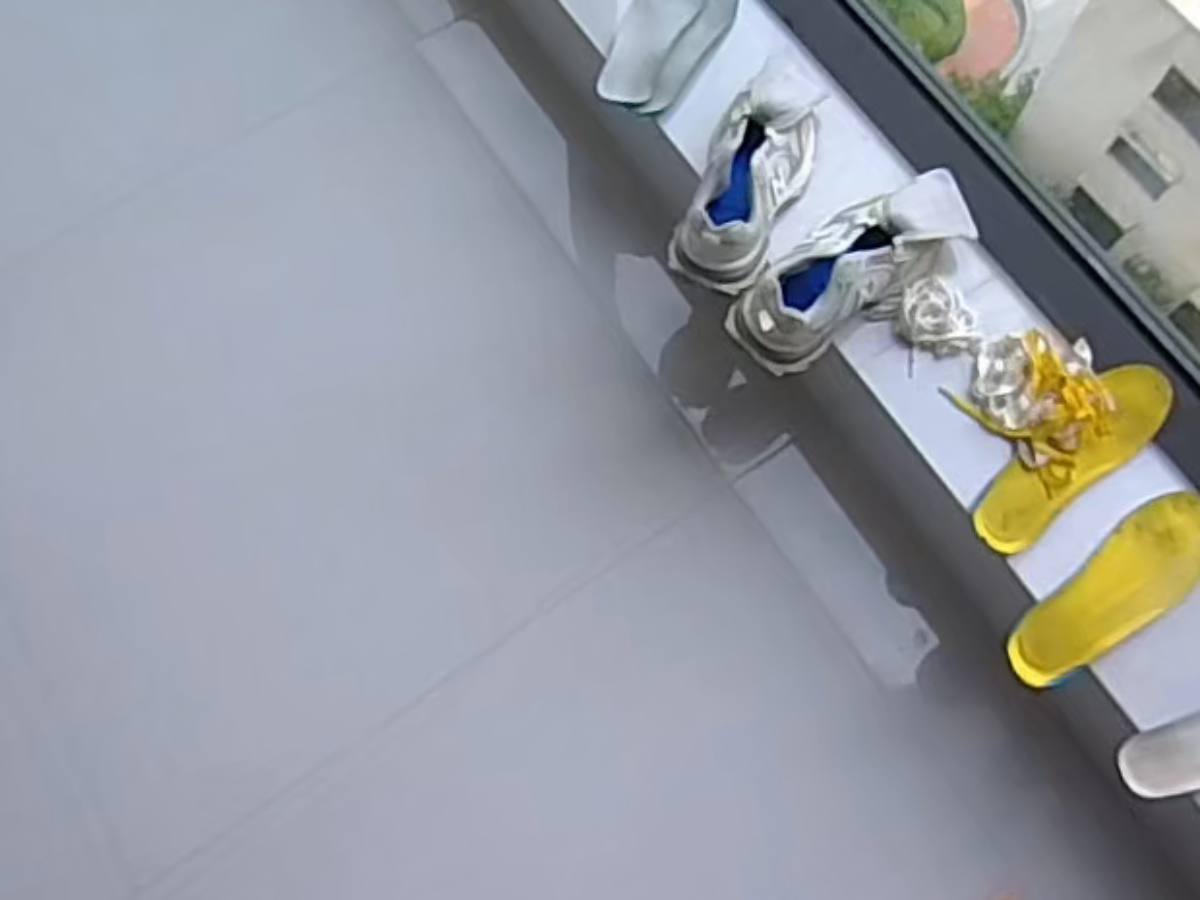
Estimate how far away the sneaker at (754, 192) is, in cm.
125.9
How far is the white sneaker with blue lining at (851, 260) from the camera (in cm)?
121.0
